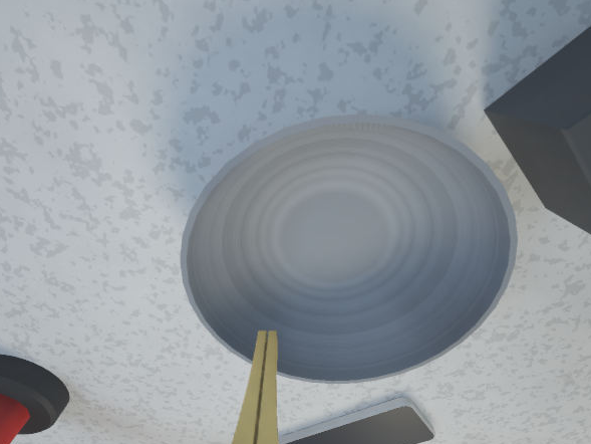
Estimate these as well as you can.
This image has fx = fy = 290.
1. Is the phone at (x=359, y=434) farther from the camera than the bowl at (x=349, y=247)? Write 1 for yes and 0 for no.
1
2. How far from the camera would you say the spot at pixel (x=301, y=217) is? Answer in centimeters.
Roughly 17.2 cm from the viewpoint.
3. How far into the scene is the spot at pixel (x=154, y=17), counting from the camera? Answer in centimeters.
The spot at pixel (x=154, y=17) sits about 12.9 cm away.
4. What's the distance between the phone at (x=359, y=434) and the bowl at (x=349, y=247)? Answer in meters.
It's about 0.212 m.
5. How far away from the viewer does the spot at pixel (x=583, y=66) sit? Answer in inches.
Somewhere near 4.6 in.
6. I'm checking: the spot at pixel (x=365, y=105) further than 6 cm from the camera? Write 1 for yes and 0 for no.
1
